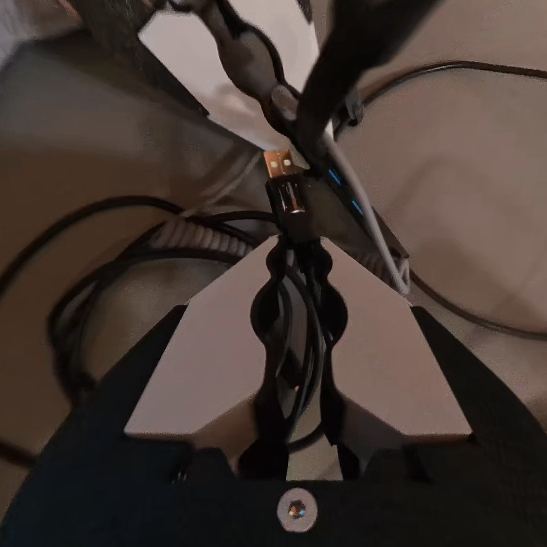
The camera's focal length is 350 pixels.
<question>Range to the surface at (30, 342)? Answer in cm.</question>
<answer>around 20.0 centimeters</answer>
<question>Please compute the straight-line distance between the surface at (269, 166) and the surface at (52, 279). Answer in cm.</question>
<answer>around 14.0 centimeters</answer>
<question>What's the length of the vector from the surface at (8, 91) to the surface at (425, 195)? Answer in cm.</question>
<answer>around 25.7 centimeters</answer>
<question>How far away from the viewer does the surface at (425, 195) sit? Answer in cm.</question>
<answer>around 21.4 centimeters</answer>
